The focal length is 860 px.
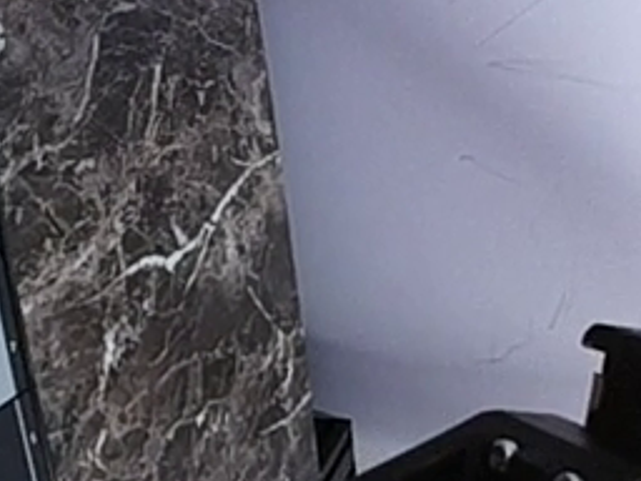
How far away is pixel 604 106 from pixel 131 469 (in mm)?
378

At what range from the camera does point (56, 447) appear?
1.011 ft

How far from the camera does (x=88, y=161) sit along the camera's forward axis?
13.25 inches

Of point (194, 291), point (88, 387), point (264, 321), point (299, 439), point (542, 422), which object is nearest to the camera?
point (542, 422)

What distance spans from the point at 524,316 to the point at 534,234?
0.06 metres

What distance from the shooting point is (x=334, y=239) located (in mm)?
627

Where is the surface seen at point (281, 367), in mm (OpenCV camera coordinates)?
(-24, 79, 535)

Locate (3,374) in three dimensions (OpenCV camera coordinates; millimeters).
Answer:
(-100, 42, 258)

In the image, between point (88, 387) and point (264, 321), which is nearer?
point (88, 387)

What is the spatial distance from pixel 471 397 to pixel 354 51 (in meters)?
0.27

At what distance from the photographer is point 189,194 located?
1.383 feet

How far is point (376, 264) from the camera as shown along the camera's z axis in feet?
2.05

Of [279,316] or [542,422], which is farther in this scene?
[279,316]

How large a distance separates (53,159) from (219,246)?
0.495ft

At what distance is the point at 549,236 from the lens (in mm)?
584

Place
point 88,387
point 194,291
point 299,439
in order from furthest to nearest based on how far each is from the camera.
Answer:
point 299,439, point 194,291, point 88,387

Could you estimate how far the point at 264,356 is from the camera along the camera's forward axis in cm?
50.7

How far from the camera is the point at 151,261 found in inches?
15.14

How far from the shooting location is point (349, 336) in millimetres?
650

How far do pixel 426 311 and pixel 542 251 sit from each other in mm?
97

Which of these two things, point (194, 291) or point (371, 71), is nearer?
point (194, 291)

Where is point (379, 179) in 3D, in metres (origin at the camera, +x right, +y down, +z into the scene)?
(0.041, -0.043, 0.605)

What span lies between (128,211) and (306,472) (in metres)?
0.29
